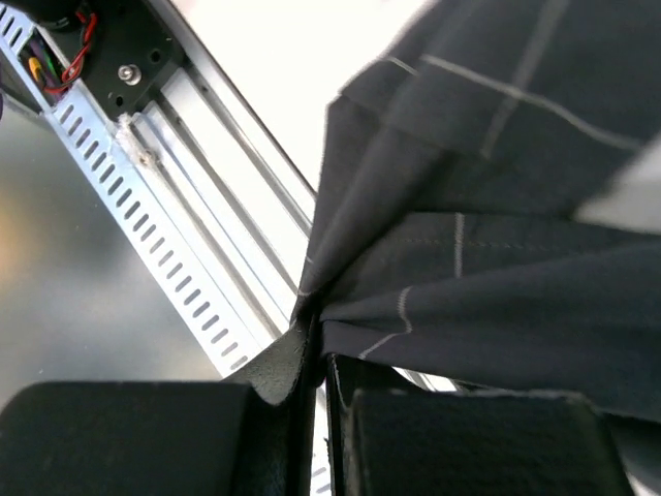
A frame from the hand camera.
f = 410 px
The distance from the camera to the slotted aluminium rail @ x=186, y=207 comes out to 27 cm.
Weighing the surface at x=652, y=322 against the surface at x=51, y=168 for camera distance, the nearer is the surface at x=652, y=322.
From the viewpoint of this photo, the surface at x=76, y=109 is 29 cm away.
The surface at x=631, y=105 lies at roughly 18 cm from the camera.
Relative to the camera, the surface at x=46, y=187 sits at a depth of 31 cm.
